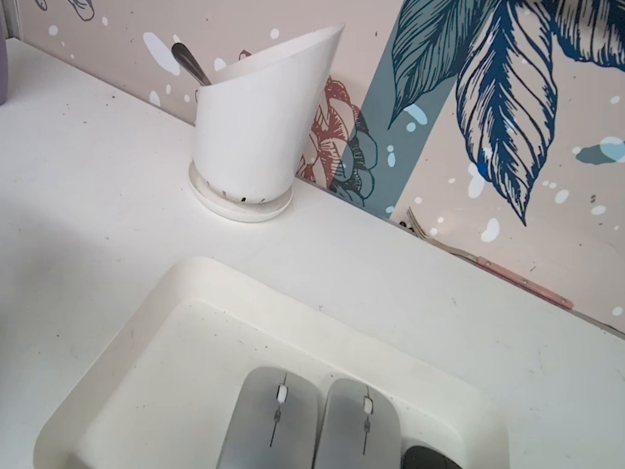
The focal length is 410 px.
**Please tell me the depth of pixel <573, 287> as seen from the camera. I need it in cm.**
about 55.6 cm

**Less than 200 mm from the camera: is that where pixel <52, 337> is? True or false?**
false

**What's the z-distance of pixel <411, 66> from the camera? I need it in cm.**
about 50.0 cm

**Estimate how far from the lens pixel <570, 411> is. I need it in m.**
about 0.403 m

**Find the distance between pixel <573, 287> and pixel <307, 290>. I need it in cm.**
about 35.9 cm

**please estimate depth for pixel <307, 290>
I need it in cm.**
about 39.9 cm

